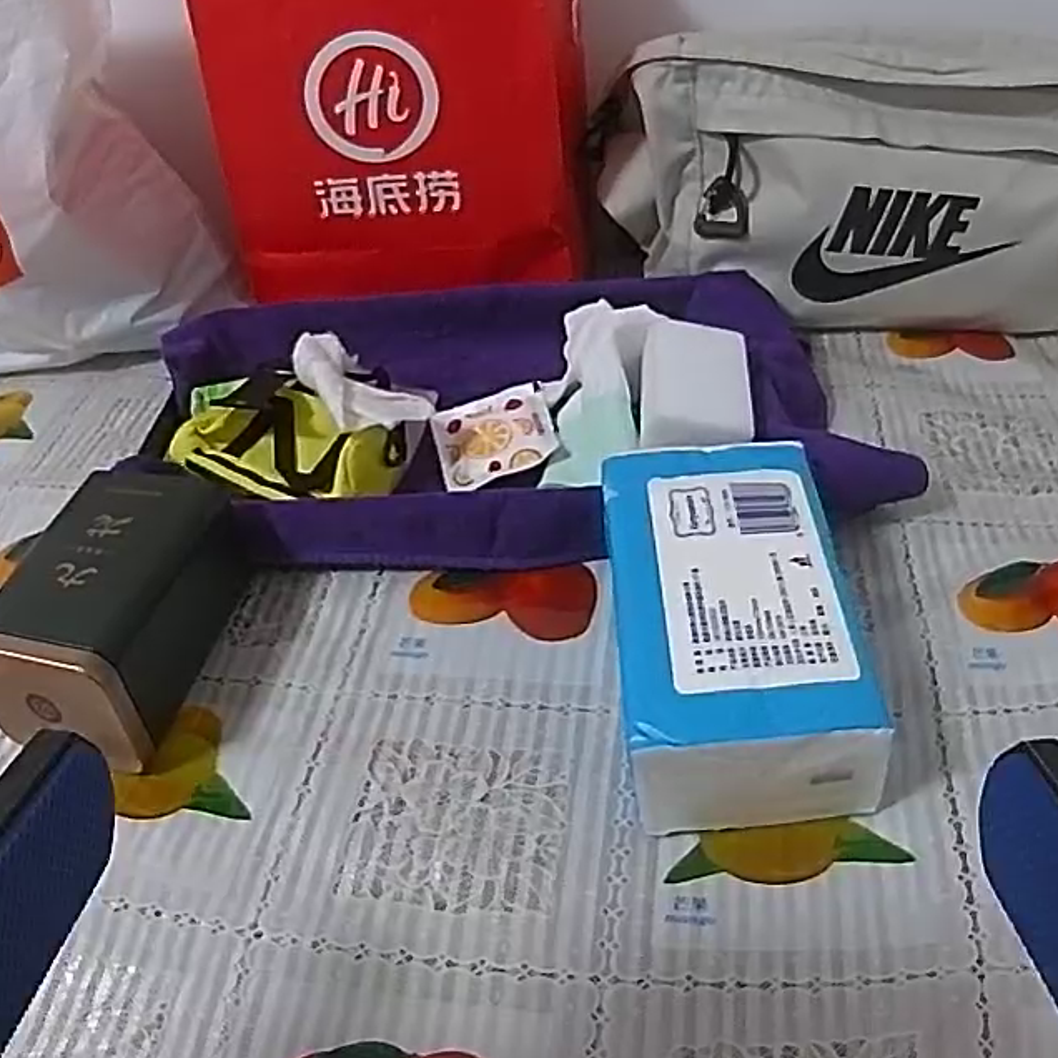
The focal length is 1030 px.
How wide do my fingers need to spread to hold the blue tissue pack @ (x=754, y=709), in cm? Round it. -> 9 cm
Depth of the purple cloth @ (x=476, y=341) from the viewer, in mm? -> 630 mm
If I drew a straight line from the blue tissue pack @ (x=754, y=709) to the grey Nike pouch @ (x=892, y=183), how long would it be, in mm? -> 376 mm
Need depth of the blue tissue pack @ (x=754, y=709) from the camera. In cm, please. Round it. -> 32 cm
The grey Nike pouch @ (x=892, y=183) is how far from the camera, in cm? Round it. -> 58 cm
